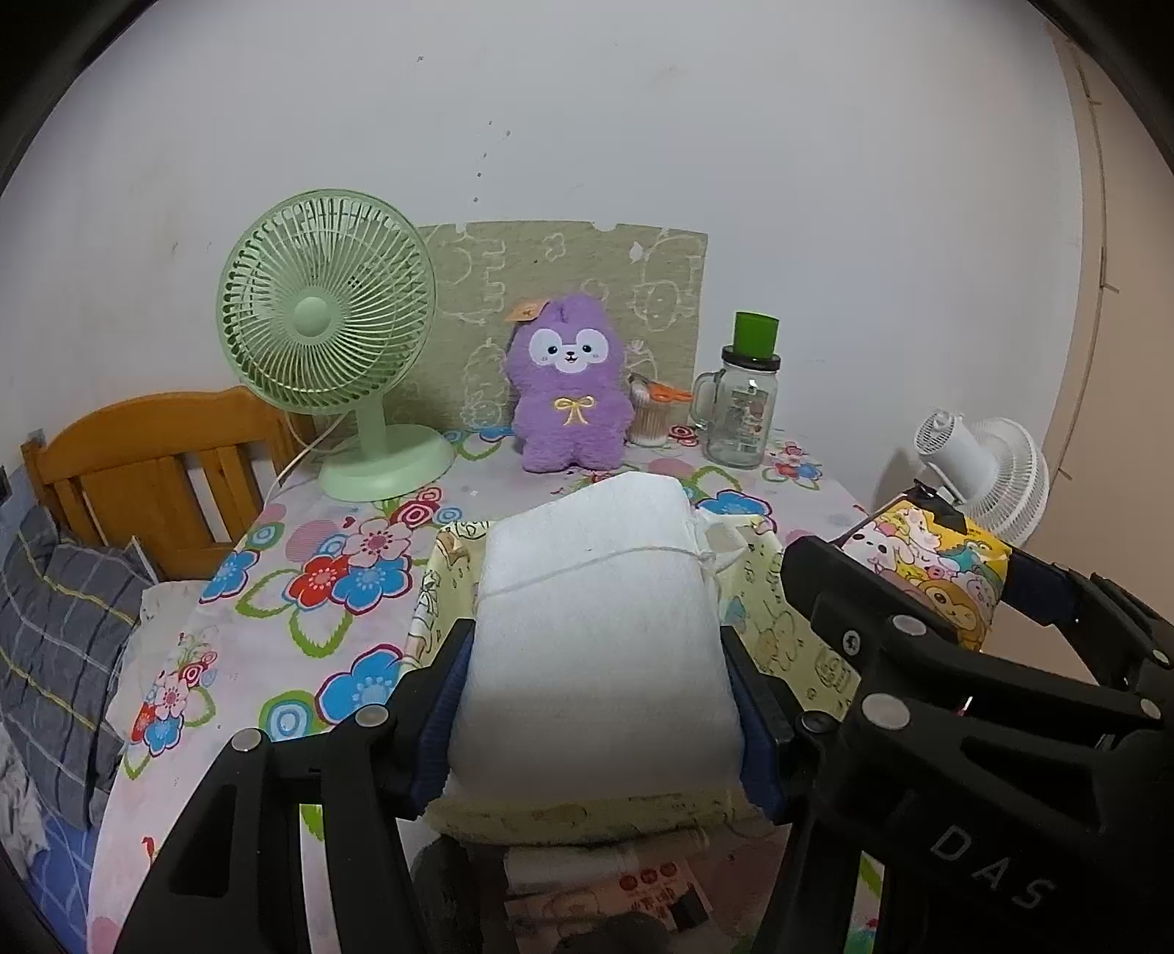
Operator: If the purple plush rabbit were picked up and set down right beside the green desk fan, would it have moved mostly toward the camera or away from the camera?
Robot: Toward the camera
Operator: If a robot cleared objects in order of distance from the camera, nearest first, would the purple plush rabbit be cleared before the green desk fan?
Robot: No
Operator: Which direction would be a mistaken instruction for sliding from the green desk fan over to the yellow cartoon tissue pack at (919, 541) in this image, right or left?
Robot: Left
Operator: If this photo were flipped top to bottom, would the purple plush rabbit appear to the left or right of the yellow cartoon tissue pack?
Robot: Left
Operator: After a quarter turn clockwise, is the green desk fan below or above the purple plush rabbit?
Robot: Above
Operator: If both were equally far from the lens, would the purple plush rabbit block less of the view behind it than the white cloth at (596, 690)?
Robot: No
